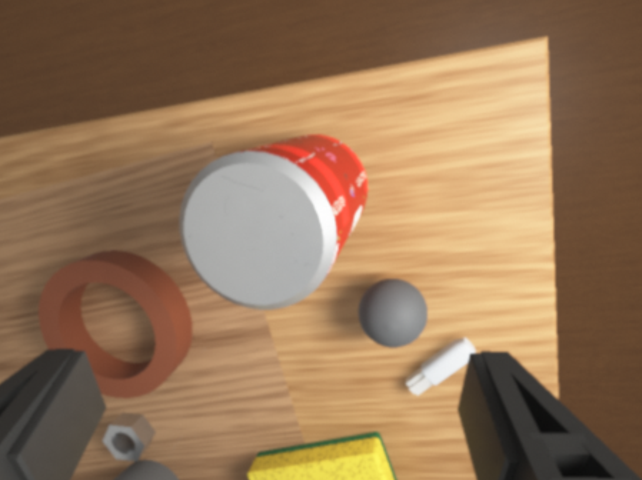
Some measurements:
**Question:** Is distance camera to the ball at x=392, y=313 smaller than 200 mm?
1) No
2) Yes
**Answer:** 1)

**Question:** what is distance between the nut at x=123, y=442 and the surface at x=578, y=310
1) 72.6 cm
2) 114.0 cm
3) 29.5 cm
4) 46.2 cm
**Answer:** 2)

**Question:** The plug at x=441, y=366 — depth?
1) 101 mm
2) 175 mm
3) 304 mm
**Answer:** 3)

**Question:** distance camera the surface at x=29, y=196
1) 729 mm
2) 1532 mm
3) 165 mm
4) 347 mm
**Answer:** 4)

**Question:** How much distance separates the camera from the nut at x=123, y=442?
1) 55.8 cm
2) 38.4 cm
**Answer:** 2)

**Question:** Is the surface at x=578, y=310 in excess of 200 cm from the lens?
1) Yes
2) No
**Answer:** 2)

